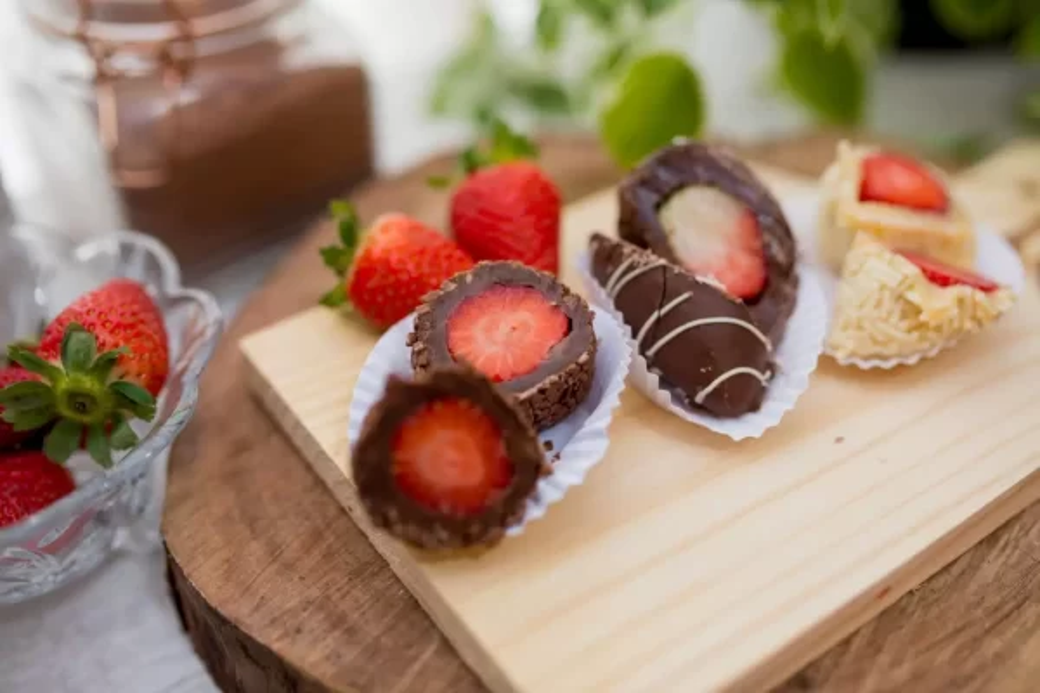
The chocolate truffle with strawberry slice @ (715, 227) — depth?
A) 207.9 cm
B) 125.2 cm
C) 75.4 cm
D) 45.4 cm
D
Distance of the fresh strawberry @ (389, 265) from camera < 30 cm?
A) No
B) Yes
A
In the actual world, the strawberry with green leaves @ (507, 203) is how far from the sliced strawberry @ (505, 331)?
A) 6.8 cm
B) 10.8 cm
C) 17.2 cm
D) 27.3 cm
A
